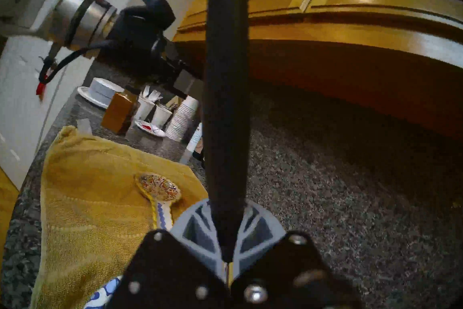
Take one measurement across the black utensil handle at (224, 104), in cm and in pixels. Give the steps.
Real size ~ 1.8 cm
Edges: (202, 104), (249, 104)
Apparent size = 249 - 202 = 47 px
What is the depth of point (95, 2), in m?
0.19
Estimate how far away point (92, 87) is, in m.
0.79
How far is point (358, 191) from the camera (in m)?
0.47
